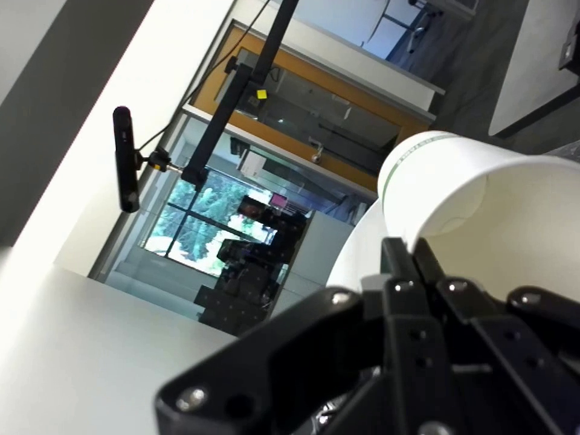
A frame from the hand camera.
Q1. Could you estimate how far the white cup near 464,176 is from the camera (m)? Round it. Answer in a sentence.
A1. Relative to the camera, the white cup near 464,176 sits at a depth of 0.15 meters.

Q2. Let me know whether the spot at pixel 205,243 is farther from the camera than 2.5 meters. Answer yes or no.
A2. yes

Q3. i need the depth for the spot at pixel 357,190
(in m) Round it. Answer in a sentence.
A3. Seen from the camera, the spot at pixel 357,190 lies at a depth of 3.75 meters.

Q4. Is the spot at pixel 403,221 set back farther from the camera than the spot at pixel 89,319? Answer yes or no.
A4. no

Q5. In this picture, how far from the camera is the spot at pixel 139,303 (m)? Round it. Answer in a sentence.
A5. From the lens, the spot at pixel 139,303 is about 1.86 meters away.

